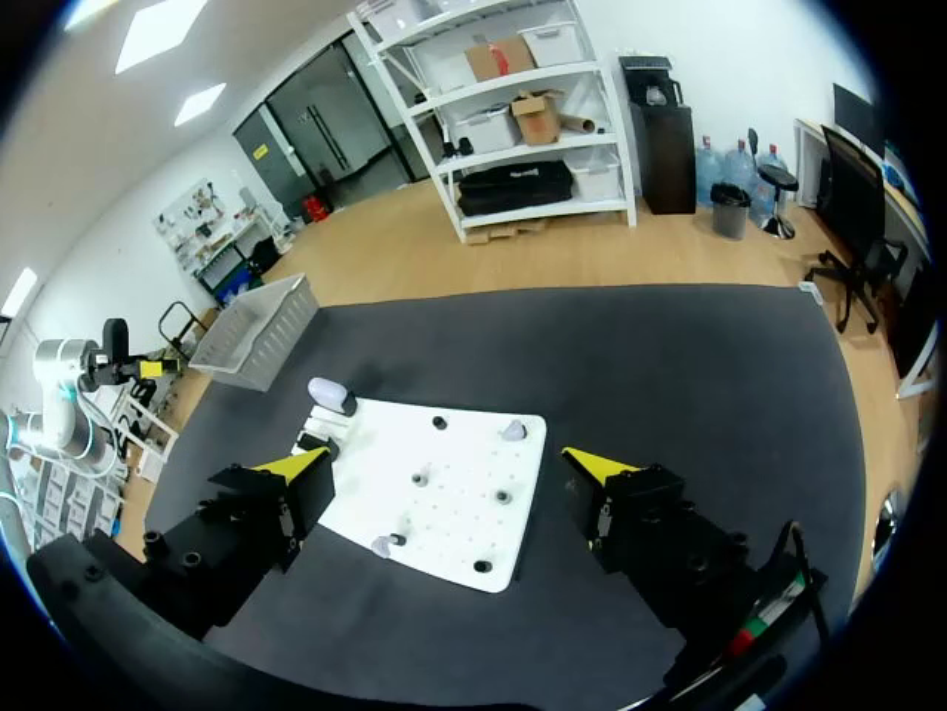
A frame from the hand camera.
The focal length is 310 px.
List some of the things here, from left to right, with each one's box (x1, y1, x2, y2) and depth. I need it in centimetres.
1. white plastic storage box: [191, 274, 318, 391], 66.1 cm
2. black bag: [250, 237, 281, 276], 369.4 cm
3. white perforated board: [303, 398, 546, 592], 25.5 cm
4. white metal shelf: [437, 132, 616, 175], 131.5 cm
5. white plastic storage box: [456, 104, 521, 154], 140.3 cm
6. black bag: [459, 160, 573, 216], 175.5 cm
7. white metal shelf: [460, 197, 630, 230], 165.4 cm
8. cardboard box: [510, 90, 562, 145], 121.4 cm
9. white plastic storage box: [564, 148, 621, 201], 143.8 cm
10. black coffee machine: [620, 56, 695, 215], 109.1 cm

